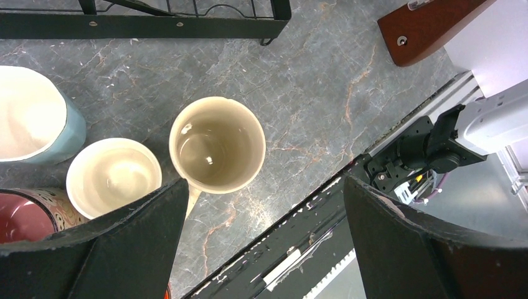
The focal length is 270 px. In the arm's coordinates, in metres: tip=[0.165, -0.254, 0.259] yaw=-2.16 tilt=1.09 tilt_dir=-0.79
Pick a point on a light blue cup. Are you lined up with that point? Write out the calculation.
Light blue cup: at (43, 124)
Spot straight below the gripper: (222, 189)
Offset right in the picture ~ -0.190 m
Offset up in the picture ~ 0.077 m
Picture right, in the arm's axes = (cos(yaw), sin(yaw)) = (cos(-2.16), sin(-2.16)) = (-0.556, -0.831)
Picture up, in the arm's axes = (-sin(yaw), cos(yaw)) = (0.831, -0.556)
Move = offset right * picture right + offset up * picture up = -0.190 * (-0.556, -0.831) + 0.077 * (0.831, -0.556) = (0.170, 0.115) m
Target = tip + move = (0.165, -0.254) + (0.170, 0.115) = (0.335, -0.139) m
Distance to move = sqrt(0.170**2 + 0.115**2) = 0.205 m
Lined up (within 0.02 m)? 0.205 >= 0.02, so no
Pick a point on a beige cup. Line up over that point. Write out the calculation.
Beige cup: at (216, 140)
Spot straight below the gripper: (222, 189)
Offset right in the picture ~ 0.014 m (measured parallel to the ground, though from here the point appears left of the landing spot)
Offset up in the picture ~ 0.071 m
Picture right, in the arm's axes = (cos(yaw), sin(yaw)) = (cos(-2.16), sin(-2.16)) = (-0.556, -0.831)
Picture up, in the arm's axes = (-sin(yaw), cos(yaw)) = (0.831, -0.556)
Move = offset right * picture right + offset up * picture up = 0.014 * (-0.556, -0.831) + 0.071 * (0.831, -0.556) = (0.051, -0.051) m
Target = tip + move = (0.165, -0.254) + (0.051, -0.051) = (0.216, -0.305) m
Distance to move = sqrt(0.051**2 + (-0.051)**2) = 0.072 m
Already lined up (within 0.02 m)? 0.072 >= 0.02, so no
